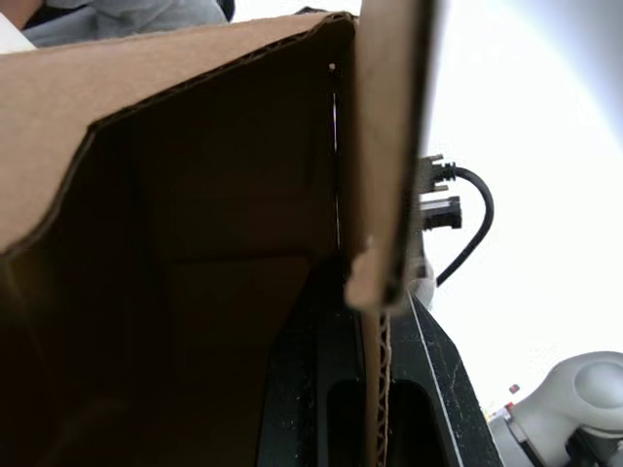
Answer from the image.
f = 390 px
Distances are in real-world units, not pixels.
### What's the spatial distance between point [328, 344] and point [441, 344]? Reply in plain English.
roughly 0.019 m

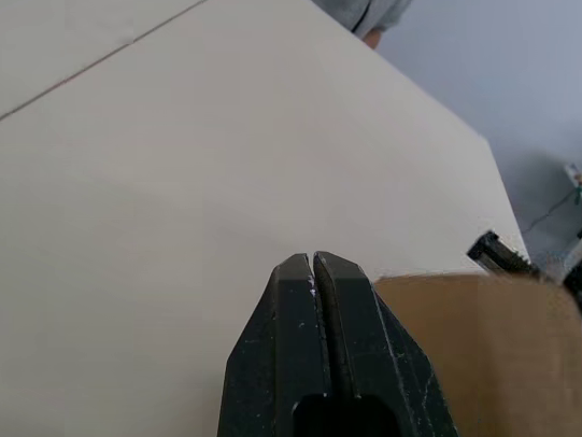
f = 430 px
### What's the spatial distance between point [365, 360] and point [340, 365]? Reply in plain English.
roughly 0.004 m

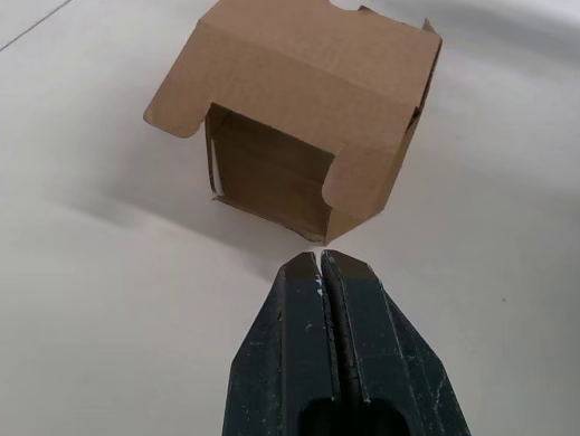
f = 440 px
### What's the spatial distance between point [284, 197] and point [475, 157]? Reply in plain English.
roughly 0.120 m

